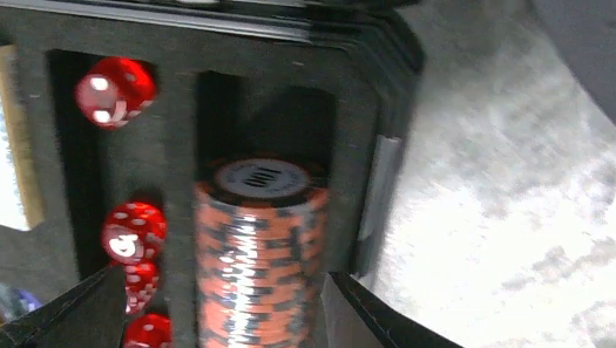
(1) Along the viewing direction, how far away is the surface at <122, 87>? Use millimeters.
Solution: 157 mm.
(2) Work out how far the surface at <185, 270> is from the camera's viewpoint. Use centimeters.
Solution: 17.0 cm.
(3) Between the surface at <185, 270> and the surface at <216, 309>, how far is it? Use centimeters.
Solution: 2.4 cm.
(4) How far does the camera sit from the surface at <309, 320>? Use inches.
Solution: 6.4 in.
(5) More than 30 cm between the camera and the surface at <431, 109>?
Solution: Nope.
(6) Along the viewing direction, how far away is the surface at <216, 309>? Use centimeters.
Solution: 15.3 cm.
